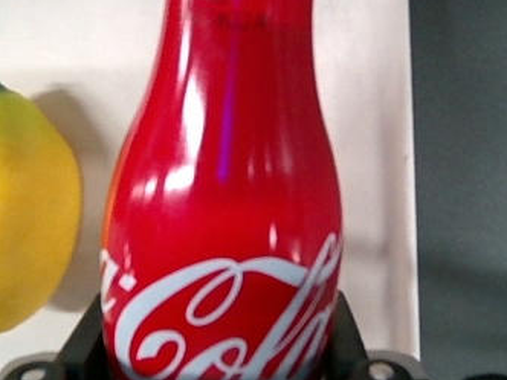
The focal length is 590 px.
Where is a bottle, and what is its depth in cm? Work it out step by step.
Position in the image: (220, 255)
Edges: (121, 152), (330, 152)
Size in pixels = 330 - 121 = 209 px
Real size ~ 3.9 cm
Distance = focal length * real size / size in pixels = 590 * 3.9 / 209 = 11.0 cm
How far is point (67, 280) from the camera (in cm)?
21.6
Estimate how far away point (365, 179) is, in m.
0.185
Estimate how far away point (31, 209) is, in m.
0.176
